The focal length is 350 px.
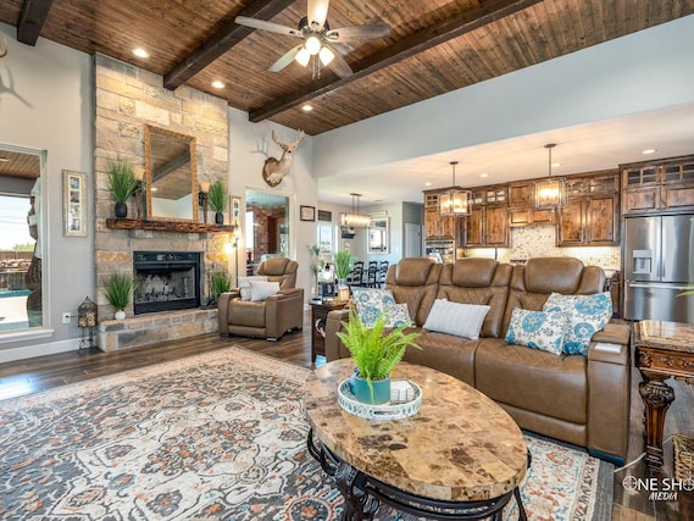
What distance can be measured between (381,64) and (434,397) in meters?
3.92

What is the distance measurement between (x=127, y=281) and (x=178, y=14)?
3195 mm

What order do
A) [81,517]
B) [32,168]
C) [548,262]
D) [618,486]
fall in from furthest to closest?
[32,168], [548,262], [618,486], [81,517]

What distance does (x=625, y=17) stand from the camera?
3549 millimetres

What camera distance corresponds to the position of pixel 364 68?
171 inches

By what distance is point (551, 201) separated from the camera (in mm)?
4713

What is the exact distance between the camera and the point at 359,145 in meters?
6.36

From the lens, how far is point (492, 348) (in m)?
2.56

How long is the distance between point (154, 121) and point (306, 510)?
5.14m

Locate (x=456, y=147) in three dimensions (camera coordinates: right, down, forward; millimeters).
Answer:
(1565, -1631, 5060)

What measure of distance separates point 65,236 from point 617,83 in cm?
660

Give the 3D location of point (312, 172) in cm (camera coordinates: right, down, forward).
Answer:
(-72, -183, 717)

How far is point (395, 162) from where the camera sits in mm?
5851

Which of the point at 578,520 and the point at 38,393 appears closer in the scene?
the point at 578,520

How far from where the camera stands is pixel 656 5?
133 inches

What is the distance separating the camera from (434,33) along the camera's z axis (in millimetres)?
3684

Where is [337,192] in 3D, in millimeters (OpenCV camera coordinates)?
(-270, -1769, 8958)

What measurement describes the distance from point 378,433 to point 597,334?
1.81 metres

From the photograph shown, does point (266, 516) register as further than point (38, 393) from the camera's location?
No

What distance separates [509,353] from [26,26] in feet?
17.8

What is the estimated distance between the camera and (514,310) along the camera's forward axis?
9.31ft

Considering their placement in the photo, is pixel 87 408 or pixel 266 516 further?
pixel 87 408

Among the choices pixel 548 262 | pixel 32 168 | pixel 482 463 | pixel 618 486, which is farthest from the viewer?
pixel 32 168
